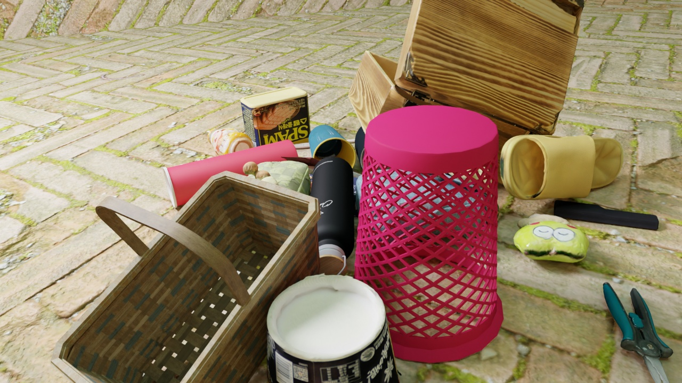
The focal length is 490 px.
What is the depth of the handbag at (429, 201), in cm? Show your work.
Opposite edges: (365, 200), (496, 204)
Physical size across the line of sight ≈ 18.3 cm
Size in the image = √((496 - 365)² + (204 - 200)²) = 131 px
Depth = focal length × physical size / size in the image = 490 × 18.3 / 131 = 68.5 cm
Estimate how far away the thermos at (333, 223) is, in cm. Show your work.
Opposite edges: (329, 156), (341, 273)
Physical size across the line of sight ≈ 15.5 cm
Size in the image = √((341 - 329)² + (273 - 156)²) = 118 px
Depth = focal length × physical size / size in the image = 490 × 15.5 / 118 = 64.4 cm
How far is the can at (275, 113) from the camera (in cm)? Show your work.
Opposite edges: (242, 115), (309, 115)
Physical size across the line of sight ≈ 13.7 cm
Size in the image = 309 - 242 = 67 px
Depth = focal length × physical size / size in the image = 490 × 13.7 / 67 = 100.2 cm
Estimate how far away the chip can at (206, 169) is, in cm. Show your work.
Opposite edges: (167, 185), (297, 155)
Physical size across the line of sight ≈ 23.0 cm
Size in the image = √((297 - 167)² + (185 - 155)²) = 133 px
Depth = focal length × physical size / size in the image = 490 × 23.0 / 133 = 84.7 cm
